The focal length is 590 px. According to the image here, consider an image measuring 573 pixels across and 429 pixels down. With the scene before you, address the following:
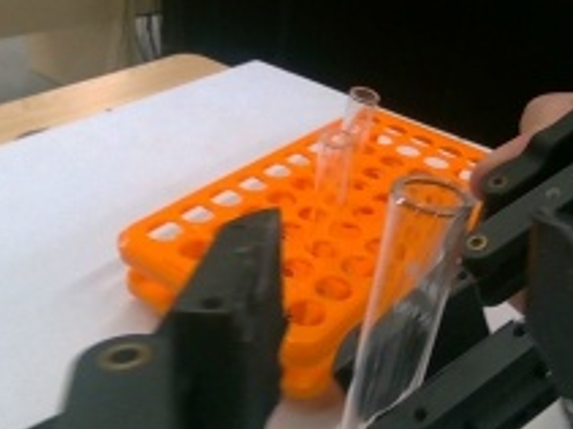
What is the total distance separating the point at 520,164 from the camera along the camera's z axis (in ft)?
0.515

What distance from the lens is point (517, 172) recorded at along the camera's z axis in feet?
0.508

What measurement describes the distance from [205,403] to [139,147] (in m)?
0.418

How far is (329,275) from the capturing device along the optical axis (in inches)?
11.23

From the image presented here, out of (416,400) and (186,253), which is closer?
(416,400)

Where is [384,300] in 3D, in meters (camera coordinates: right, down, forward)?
(0.019, 0.017, 0.114)

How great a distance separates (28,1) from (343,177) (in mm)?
1626

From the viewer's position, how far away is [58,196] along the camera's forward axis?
0.410 meters

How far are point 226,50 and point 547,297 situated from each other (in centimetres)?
149.0

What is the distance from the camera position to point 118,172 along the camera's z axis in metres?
0.443

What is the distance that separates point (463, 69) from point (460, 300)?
1084mm

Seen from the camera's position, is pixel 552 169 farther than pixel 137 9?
No

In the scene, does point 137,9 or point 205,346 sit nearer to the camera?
point 205,346

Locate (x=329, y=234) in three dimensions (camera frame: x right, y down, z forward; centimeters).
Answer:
(2.4, 1.1, 31.3)

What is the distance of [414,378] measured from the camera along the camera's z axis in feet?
0.398

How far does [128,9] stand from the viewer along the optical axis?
1811mm

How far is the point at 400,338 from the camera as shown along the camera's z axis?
0.117 metres

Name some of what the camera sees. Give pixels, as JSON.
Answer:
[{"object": "glass test tube", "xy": [397, 340]}]
